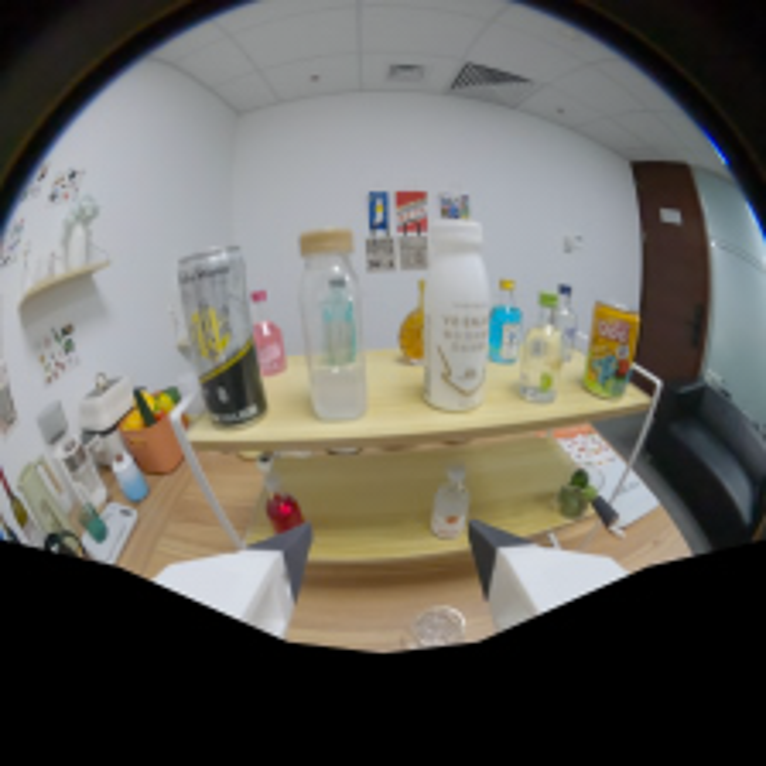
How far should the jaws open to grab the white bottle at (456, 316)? I'd estimate 4.6cm.
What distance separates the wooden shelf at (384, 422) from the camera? Depth: 23.2cm.
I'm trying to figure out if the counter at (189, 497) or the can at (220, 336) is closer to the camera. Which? The can is nearer.
